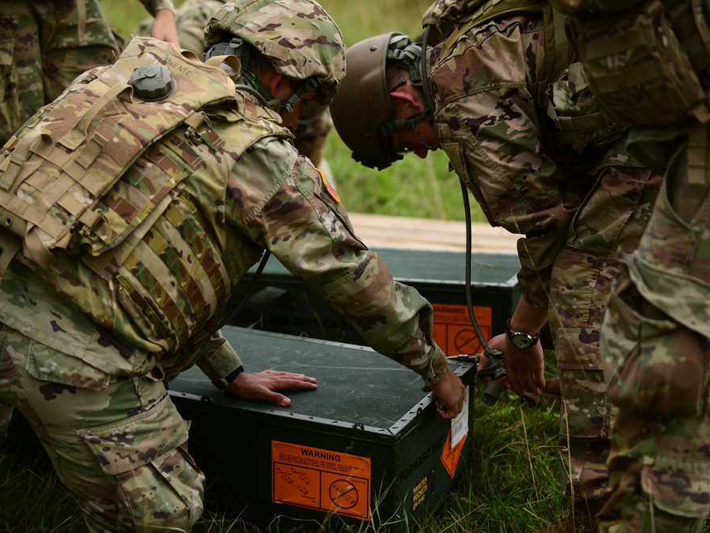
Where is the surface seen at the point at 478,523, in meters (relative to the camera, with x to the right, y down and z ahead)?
(0.40, 0.82, 2.78)

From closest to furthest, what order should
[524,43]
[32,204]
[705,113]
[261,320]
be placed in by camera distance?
1. [705,113]
2. [32,204]
3. [524,43]
4. [261,320]

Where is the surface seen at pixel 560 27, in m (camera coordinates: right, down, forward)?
(0.61, -0.71, 2.56)

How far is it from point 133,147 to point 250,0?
777 millimetres

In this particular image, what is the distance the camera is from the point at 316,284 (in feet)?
7.80

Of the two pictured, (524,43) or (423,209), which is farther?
(423,209)

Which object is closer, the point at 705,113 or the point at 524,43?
the point at 705,113

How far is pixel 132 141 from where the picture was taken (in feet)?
7.02

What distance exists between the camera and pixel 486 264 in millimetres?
3909

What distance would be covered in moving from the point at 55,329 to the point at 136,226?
338 mm

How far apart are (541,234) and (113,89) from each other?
1327mm

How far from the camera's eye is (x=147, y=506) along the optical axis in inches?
87.2

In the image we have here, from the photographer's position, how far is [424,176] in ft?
22.6

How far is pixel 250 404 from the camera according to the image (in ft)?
8.72

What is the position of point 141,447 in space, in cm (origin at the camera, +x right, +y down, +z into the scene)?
(-55, 47, 222)

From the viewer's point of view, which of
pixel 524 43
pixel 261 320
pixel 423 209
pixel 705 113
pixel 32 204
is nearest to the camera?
pixel 705 113

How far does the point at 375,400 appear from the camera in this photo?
108 inches

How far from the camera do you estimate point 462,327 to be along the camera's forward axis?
11.6 ft

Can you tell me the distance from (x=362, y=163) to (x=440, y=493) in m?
1.23

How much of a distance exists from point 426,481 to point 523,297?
676mm

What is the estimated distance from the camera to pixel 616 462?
1961 millimetres

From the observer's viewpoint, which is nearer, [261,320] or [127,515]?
[127,515]

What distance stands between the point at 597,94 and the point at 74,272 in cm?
132
